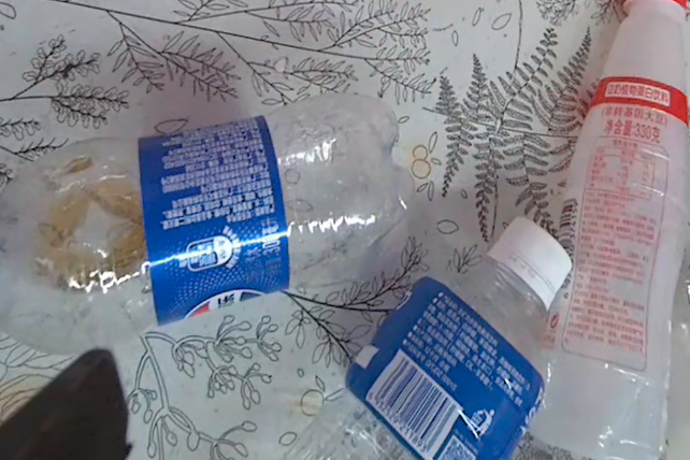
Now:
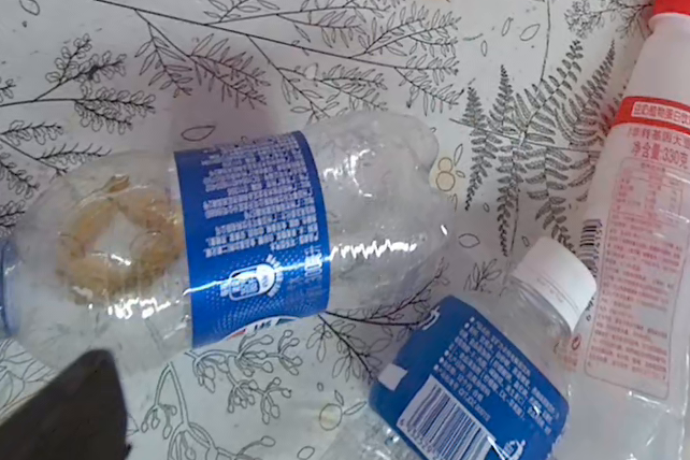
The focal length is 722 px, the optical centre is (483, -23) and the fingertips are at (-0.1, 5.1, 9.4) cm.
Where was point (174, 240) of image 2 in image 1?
[139, 220]
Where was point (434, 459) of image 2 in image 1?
[402, 430]
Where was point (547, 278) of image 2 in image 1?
[520, 256]
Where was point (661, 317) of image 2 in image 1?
[637, 290]
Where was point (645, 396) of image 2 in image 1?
[623, 368]
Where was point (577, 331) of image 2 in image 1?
[553, 308]
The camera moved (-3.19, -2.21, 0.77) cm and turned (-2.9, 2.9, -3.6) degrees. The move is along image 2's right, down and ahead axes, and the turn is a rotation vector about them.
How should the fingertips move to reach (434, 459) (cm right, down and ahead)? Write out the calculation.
Same point in image 1: (402, 430)
Lens distortion: small
With the camera's turn undone = (402, 430) rotated by (2.9, -2.9, 3.6) degrees = (341, 377)
Shift in x = 341 - 434 = -93 px
Pixels from centre = 341 - 483 = -142 px
Depth = (focal length * move right - pixels from centre * move ahead) / shift = (722 * (-3.19) - (-142) * 0.77) / (-93) = (-2303.18 - (-109.34)) / (-93) = -2193.84 / (-93) = 23.6 cm
Right of the camera ≈ -1.5 cm
Down from the camera ≈ 14.7 cm
From the fingertips = (right, down, depth) - fingertips = (-1.5, 14.7, 23.6) - (-0.1, 5.1, 9.4) = (-1.4, 9.6, 14.2) cm
Between the fingers? no
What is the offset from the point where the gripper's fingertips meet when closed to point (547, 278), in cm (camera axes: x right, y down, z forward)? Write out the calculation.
Same point in image 1: (520, 256)
Lens distortion: small
With the camera's turn undone = (520, 256) rotated by (2.9, -2.9, 3.6) degrees = (467, 215)
Shift in x = 467 - 547 = -80 px
Pixels from centre = 467 - 483 = -16 px
Depth = (focal length * move right - pixels from centre * move ahead) / shift = (722 * (-3.19) - (-16) * 0.77) / (-80) = (-2303.18 - (-12.32)) / (-80) = -2290.86 / (-80) = 28.6 cm
Right of the camera ≈ 2.6 cm
Down from the camera ≈ 11.1 cm
From the fingertips = (right, down, depth) - fingertips = (2.6, 11.1, 28.6) - (-0.1, 5.1, 9.4) = (2.7, 6.0, 19.2) cm
Between the fingers? no
